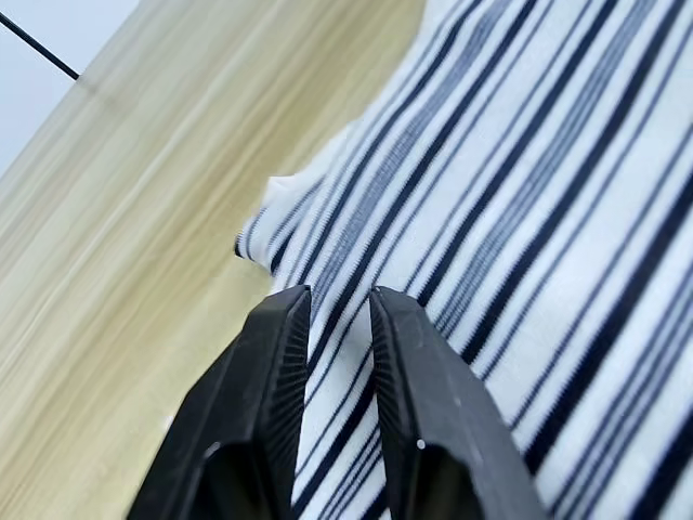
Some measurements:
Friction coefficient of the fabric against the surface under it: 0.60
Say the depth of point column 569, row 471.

6.7 centimetres or so.

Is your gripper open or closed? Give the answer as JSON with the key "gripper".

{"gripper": "open"}

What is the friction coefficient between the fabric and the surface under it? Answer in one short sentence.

The friction coefficient is 0.60.

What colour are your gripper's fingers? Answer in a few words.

Black or dark grey

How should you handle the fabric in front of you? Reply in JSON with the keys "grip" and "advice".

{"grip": "gentle pinch", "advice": "Pinch a fold or edge of the fabric, lift it slowly and avoid dragging or snagging it."}

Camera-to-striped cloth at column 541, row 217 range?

Roughly 9.0 centimetres from the viewpoint.

